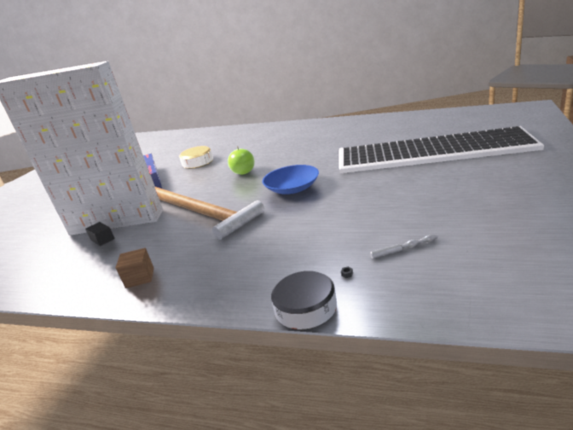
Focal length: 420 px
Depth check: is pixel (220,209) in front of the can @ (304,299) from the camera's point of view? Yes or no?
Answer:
no
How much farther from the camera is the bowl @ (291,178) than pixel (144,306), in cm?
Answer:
30.8 centimetres
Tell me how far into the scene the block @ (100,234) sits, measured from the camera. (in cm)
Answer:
83.4 centimetres
